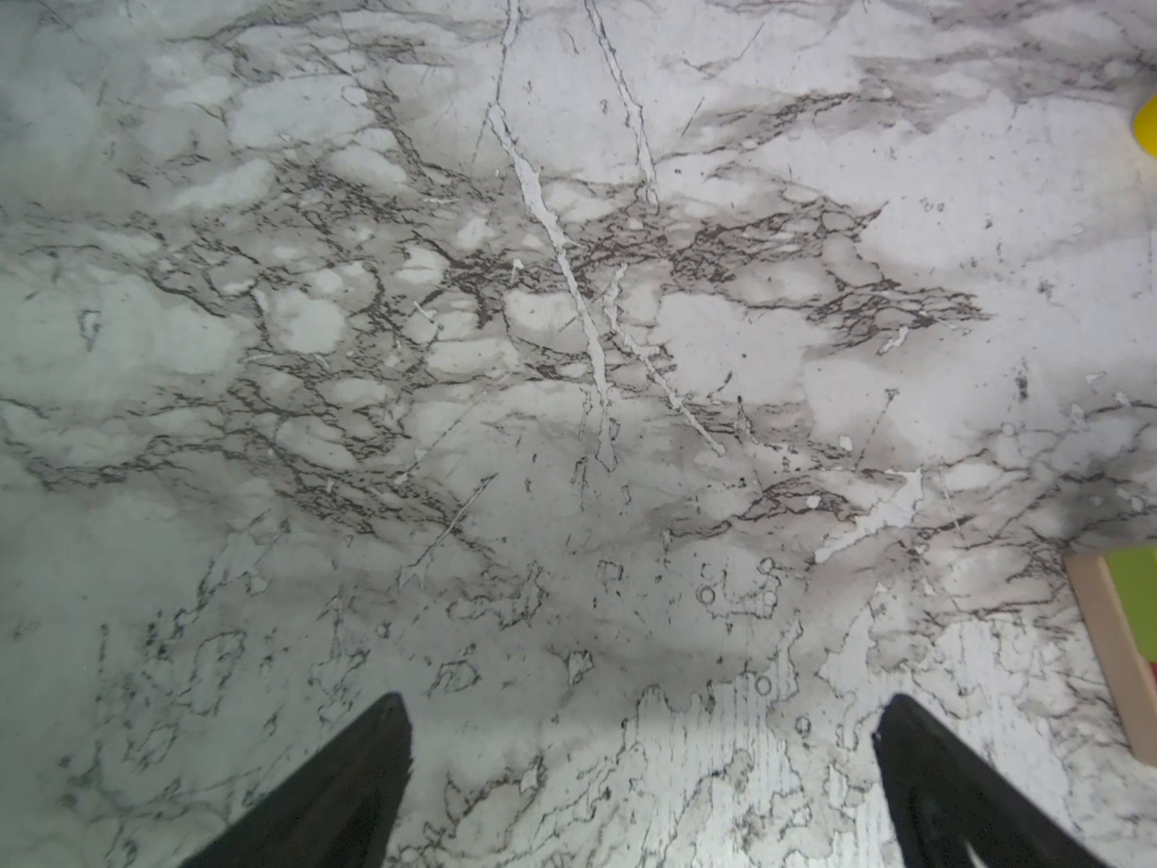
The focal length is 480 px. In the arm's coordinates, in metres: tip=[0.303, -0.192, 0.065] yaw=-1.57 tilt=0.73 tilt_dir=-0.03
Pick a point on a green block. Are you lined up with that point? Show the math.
Green block: pixel (1144, 571)
Spot straight below the gripper: (632, 670)
Offset right in the picture ≈ 0.146 m
Offset up in the picture ≈ 0.028 m
Picture right, in the arm's axes = (cos(yaw), sin(yaw)) = (cos(-1.57), sin(-1.57)) = (0.001, -1.000)
Picture up, in the arm's axes = (-sin(yaw), cos(yaw)) = (1.000, 0.001)
Move = offset right · picture right + offset up · picture up = 0.146 · (0.001, -1.000) + 0.028 · (1.000, 0.001) = (0.028, -0.146) m
Target = tip + move = (0.303, -0.192) + (0.028, -0.146) = (0.331, -0.338) m
Length of the move = √(0.028² + (-0.146)²) = 0.149 m
Lined up (within 0.02 m)? 0.149 ≥ 0.02, so no
